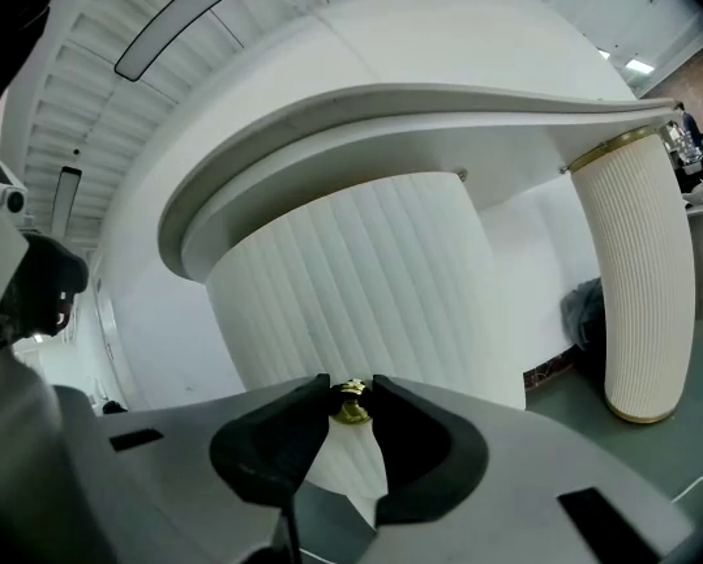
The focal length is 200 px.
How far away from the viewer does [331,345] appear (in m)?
0.113

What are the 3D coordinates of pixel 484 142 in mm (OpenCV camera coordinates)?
(128, -132, 144)

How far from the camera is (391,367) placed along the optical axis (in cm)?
11.2

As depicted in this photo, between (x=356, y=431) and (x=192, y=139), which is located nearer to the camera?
(x=356, y=431)

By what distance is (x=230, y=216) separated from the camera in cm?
13.5

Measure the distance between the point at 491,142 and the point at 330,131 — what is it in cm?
16.0

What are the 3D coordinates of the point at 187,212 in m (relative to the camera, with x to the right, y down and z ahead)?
(-0.131, -0.055, 0.124)

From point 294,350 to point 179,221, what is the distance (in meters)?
0.143

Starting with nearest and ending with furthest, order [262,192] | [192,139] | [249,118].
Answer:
1. [262,192]
2. [249,118]
3. [192,139]

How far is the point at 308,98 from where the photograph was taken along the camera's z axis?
8.7 centimetres

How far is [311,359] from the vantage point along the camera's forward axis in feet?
0.377

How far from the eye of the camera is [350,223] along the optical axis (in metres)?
0.112

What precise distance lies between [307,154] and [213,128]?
1.388 meters

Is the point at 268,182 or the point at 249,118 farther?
the point at 249,118

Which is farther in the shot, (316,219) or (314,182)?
(314,182)

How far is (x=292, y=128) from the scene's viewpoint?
9.9 centimetres

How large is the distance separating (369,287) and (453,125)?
0.138 metres

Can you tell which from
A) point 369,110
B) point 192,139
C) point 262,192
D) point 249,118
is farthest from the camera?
point 192,139

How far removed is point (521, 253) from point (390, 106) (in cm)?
76.0

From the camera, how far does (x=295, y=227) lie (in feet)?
0.375

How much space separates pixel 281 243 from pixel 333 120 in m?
0.085

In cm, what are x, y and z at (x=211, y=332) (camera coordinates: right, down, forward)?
(-75.8, 27.8, 92.6)

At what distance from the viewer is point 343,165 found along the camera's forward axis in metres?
0.129
